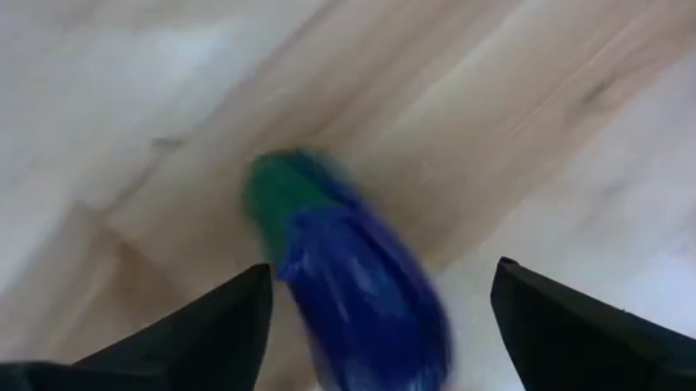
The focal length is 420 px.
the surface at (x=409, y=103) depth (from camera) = 10.9cm
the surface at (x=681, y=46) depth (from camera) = 11.8cm
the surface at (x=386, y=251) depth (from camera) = 9.3cm
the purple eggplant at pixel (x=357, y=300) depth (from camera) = 8.9cm
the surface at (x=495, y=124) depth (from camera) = 11.4cm
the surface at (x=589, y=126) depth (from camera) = 11.9cm
